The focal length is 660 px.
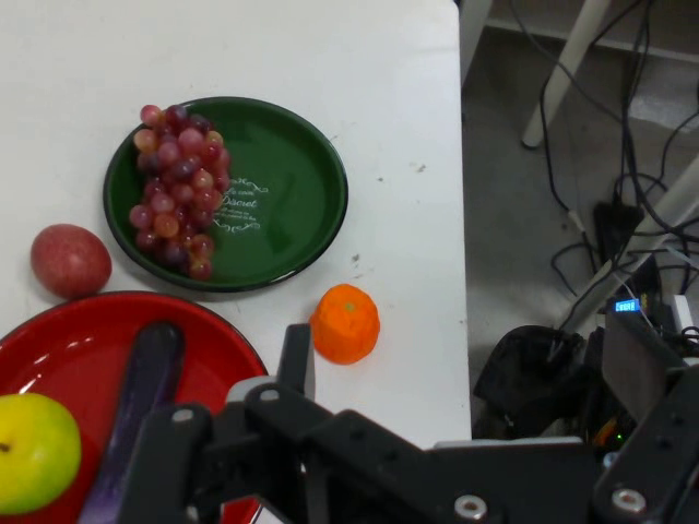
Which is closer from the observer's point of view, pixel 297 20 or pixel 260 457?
pixel 260 457

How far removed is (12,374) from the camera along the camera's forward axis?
516mm

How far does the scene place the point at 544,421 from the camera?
3.211 ft

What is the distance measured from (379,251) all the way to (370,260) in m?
0.01

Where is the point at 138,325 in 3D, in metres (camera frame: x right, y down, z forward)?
(-0.175, 0.054, 0.548)

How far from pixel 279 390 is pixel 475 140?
54.96 inches

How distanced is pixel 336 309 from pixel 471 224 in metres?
0.86

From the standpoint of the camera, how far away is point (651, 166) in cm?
150.4

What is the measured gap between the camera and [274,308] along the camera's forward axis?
1.921ft

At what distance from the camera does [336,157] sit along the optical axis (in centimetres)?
64.0

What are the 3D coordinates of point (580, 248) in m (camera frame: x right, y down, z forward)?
(0.471, -0.026, 1.359)

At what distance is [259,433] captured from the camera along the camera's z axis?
0.429ft

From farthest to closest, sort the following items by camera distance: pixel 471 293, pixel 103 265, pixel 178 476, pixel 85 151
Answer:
pixel 471 293 > pixel 85 151 > pixel 103 265 > pixel 178 476

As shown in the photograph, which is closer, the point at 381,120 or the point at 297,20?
the point at 381,120

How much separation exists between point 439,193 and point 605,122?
104.2 cm

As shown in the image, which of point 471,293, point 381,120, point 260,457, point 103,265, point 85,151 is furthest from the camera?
point 471,293

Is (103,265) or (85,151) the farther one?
(85,151)

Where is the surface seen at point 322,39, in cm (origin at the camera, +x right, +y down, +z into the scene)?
(-3.2, -25.6, 76.8)

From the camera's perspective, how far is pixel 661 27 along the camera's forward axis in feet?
4.81

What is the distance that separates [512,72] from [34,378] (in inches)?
53.53

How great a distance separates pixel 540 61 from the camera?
1627mm

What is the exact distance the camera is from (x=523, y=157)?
1.46 m

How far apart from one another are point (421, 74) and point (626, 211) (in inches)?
32.40
